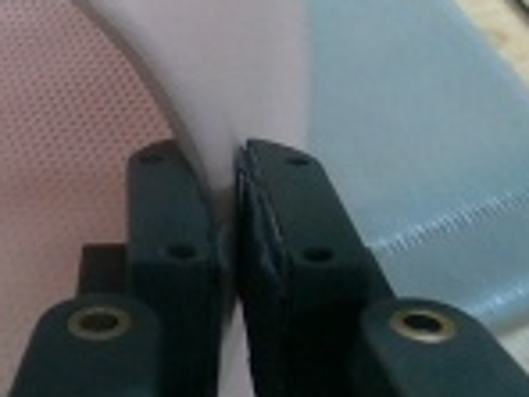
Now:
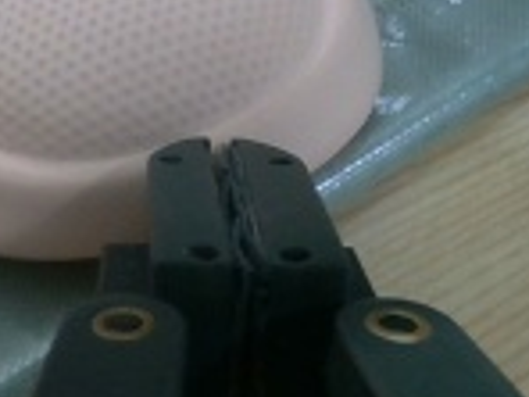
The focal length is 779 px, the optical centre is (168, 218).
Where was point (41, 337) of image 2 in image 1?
out of view
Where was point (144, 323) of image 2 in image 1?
on the gripper
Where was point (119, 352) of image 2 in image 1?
on the gripper
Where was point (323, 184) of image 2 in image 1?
out of view
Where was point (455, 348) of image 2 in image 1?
on the gripper
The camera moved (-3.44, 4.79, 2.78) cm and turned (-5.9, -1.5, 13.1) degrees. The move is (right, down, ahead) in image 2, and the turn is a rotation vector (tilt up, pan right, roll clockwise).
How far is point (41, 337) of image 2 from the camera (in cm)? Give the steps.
Same point in image 1: out of view, so can't triangulate
Depth ~ 12.2 cm
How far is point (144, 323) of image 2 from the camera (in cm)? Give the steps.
Same point in image 1: it moves with the camera, so can't triangulate
Depth ~ 7.2 cm
